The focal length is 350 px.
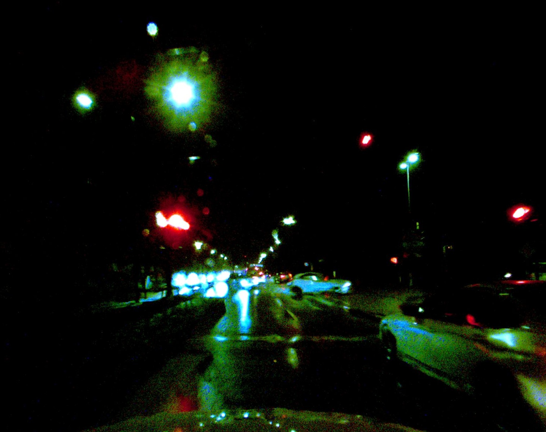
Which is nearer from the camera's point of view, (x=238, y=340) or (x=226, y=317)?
(x=238, y=340)

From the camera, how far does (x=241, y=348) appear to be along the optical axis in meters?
6.98

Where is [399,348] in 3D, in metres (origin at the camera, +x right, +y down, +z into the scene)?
(2.02, 2.09, 5.60)

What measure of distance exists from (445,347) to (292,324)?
6648mm

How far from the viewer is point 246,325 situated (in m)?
9.99

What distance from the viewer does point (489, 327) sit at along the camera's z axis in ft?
12.2

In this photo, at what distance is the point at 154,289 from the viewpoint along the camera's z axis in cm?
1927

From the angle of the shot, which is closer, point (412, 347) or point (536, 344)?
point (536, 344)

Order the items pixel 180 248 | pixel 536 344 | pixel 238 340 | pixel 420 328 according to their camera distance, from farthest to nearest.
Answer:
pixel 180 248 > pixel 238 340 > pixel 420 328 > pixel 536 344

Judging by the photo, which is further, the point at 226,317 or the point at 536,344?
the point at 226,317

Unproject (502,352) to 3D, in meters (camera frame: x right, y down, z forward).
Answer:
(2.14, 1.26, 3.36)

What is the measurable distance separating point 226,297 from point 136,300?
6273 millimetres

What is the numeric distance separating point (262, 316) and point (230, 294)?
12.8 meters

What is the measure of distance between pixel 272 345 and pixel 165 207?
687 cm

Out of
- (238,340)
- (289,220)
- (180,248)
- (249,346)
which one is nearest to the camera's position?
(249,346)

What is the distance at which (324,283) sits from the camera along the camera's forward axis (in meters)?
23.2

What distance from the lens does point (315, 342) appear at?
7721mm

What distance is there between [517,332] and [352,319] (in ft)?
27.8

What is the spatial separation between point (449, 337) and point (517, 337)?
0.95m

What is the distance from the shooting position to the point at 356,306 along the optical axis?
15968 mm

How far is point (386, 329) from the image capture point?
6182 mm

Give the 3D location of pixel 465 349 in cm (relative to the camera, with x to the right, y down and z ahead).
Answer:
(209, 143, 387)

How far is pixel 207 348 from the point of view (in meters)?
6.97
